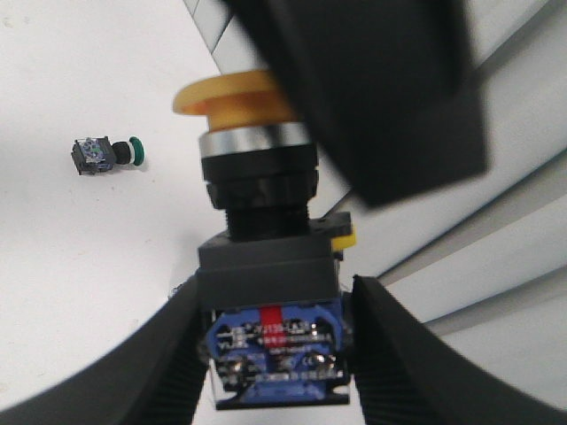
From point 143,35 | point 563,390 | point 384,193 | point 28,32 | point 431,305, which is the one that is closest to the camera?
point 384,193

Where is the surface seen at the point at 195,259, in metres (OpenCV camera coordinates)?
(-0.109, 0.074, 0.559)

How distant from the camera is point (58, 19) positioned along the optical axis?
64.6cm

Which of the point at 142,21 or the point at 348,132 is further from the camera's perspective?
the point at 142,21

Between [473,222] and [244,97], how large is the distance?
467mm

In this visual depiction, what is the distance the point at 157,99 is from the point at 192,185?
6.21 inches

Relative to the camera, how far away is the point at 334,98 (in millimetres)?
70

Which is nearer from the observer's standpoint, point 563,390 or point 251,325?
point 251,325

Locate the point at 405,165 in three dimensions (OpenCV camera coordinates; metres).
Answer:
(0.023, -0.007, 0.080)

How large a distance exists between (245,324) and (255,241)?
0.019m

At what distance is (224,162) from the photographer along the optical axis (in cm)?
10.6

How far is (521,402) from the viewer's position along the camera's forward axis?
66 millimetres

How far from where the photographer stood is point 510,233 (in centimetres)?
45.0

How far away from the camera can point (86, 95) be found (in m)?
0.598

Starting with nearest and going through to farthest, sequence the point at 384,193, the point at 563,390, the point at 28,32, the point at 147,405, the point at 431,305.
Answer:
the point at 147,405, the point at 384,193, the point at 563,390, the point at 431,305, the point at 28,32

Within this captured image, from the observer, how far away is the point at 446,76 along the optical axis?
71mm

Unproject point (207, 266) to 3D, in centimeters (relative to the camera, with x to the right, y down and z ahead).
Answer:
(-1.7, 1.5, 9.9)

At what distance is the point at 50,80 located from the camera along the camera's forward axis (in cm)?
57.7

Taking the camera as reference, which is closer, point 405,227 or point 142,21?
point 405,227

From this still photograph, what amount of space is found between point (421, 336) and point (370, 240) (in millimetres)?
518

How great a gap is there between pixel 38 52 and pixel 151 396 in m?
0.651

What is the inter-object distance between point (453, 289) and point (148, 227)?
37.3 cm

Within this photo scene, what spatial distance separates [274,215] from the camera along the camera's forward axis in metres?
0.107
